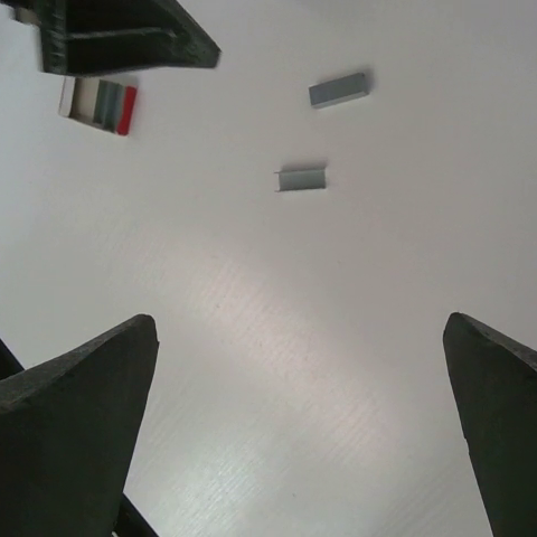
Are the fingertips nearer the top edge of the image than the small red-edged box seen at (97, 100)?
No.

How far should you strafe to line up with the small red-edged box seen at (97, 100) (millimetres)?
159 millimetres left.

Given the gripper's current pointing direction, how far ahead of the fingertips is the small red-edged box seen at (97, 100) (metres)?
0.258 metres along the approach axis.

